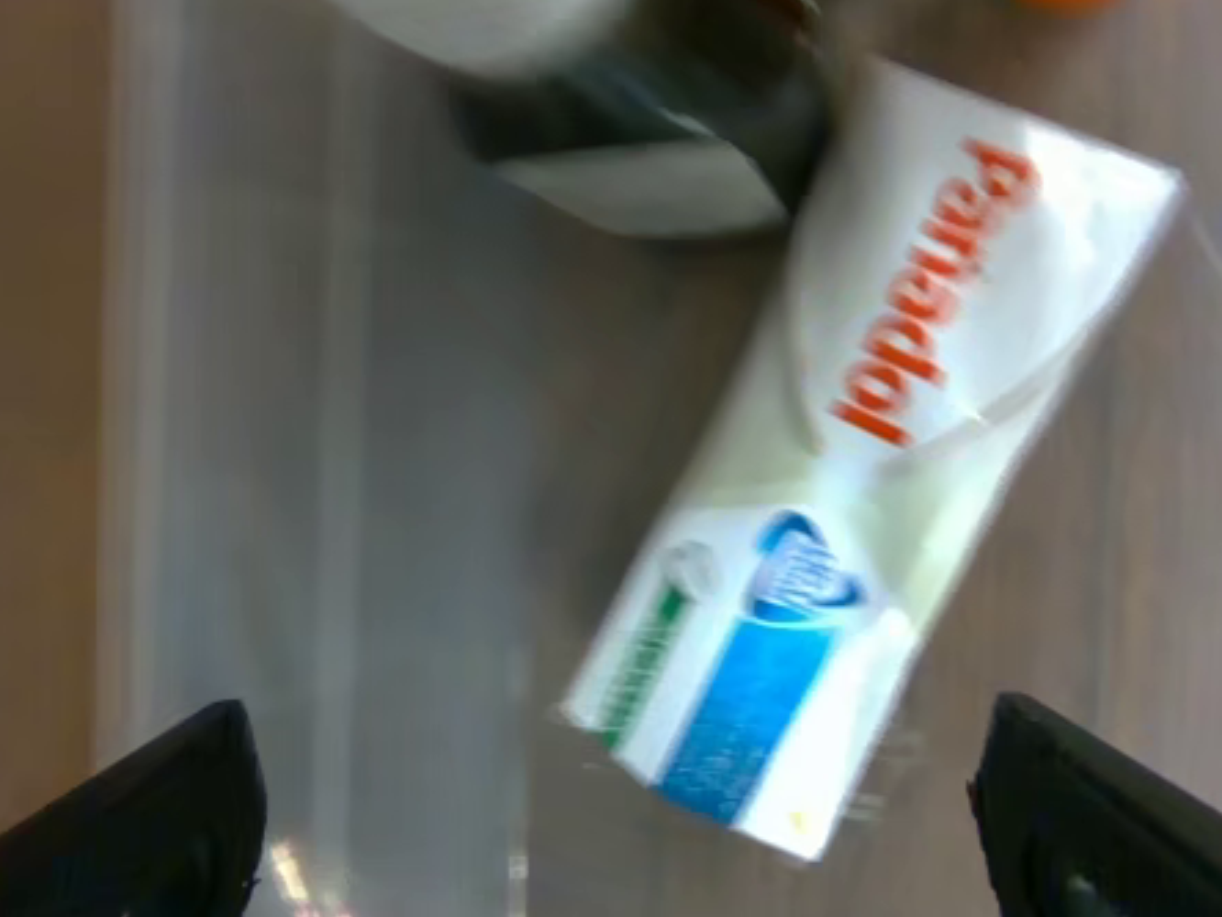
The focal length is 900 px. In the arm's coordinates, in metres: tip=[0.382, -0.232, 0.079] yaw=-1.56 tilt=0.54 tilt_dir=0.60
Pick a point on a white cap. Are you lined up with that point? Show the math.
White cap: pixel (494, 1)
Going straight down, the gripper lands at: (718, 640)
Offset right in the image ≈ -0.007 m
Offset up in the image ≈ 0.072 m
Image right, in the arm's axes = (cos(yaw), sin(yaw)) = (cos(-1.56), sin(-1.56)) = (0.011, -1.000)
Image up, in the arm's axes = (-sin(yaw), cos(yaw)) = (1.000, 0.011)
Move = offset right * image right + offset up * image up = -0.007 * (0.011, -1.000) + 0.072 * (1.000, 0.011) = (0.072, 0.008) m
New position = tip + move = (0.382, -0.232) + (0.072, 0.008) = (0.454, -0.224) m
Length of the move = sqrt(0.072^2 + 0.008^2) = 0.072 m
Lined up (within 0.02 m)? 0.072 >= 0.02, so no
